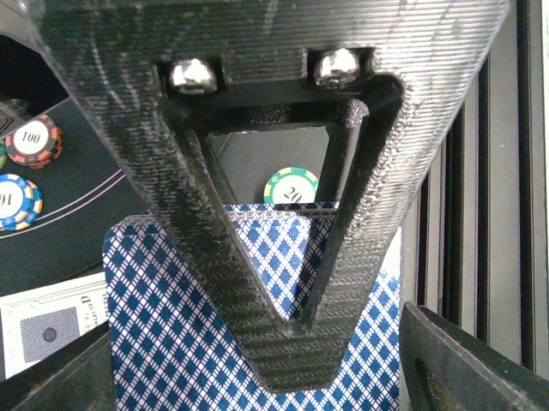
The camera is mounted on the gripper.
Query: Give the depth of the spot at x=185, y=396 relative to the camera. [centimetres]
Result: 7
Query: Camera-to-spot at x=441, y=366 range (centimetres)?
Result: 7
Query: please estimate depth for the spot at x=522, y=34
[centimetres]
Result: 26
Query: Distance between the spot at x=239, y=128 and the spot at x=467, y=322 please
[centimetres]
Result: 22
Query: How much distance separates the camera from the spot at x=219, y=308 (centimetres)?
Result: 6
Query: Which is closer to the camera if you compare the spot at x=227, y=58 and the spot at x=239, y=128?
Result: spot at x=227, y=58
